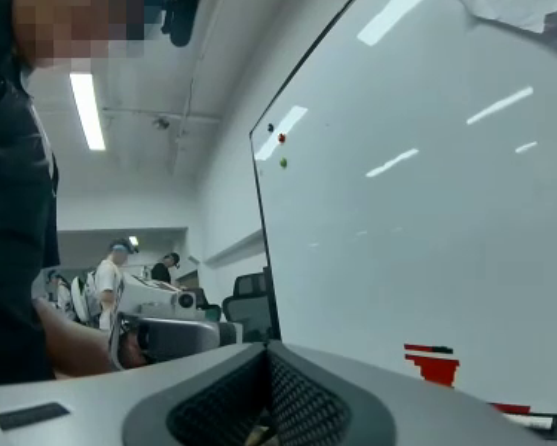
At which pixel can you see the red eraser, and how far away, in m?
[434, 366], 0.310 m

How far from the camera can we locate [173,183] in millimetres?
3460

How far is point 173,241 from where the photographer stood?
3.703 m

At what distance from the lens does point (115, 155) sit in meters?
2.685

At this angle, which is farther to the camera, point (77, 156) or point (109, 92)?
point (77, 156)

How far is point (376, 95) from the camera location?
16.27 inches

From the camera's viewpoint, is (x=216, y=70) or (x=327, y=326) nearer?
(x=327, y=326)

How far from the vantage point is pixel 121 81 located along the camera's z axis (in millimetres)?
1692

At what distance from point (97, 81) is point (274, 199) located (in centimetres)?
228.5

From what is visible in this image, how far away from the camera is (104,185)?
289.6 centimetres

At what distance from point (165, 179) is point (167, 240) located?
1047mm

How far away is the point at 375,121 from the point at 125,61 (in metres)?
2.264

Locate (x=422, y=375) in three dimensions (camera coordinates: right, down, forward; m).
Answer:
(0.270, 0.279, 0.325)

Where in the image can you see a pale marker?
(526, 421)

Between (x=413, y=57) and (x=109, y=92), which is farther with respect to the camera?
(x=109, y=92)

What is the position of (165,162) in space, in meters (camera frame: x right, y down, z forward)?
(-1.707, -0.929, 3.156)

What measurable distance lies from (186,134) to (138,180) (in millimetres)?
1232

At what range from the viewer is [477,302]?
26.6 centimetres

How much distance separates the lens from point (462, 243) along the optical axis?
0.293m
